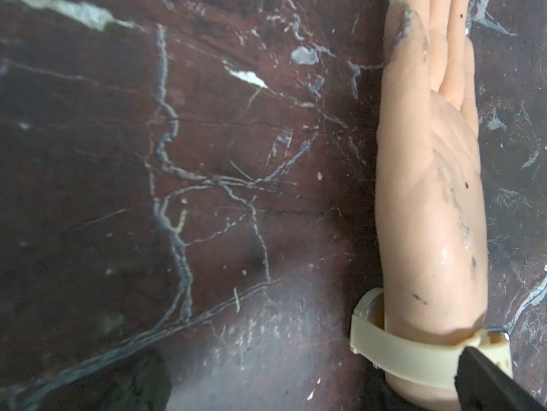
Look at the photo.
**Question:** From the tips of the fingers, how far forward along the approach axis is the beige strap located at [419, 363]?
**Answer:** 1.2 centimetres

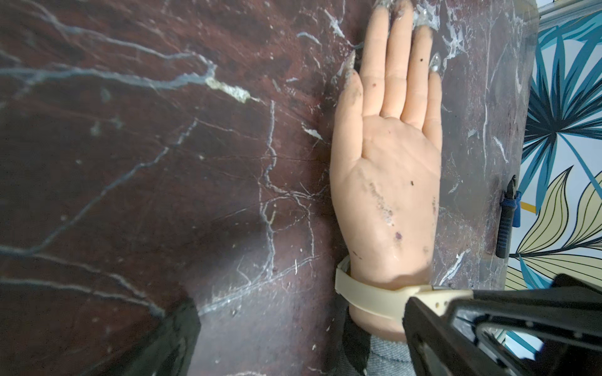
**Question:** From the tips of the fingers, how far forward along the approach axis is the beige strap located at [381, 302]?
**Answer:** 1.8 centimetres

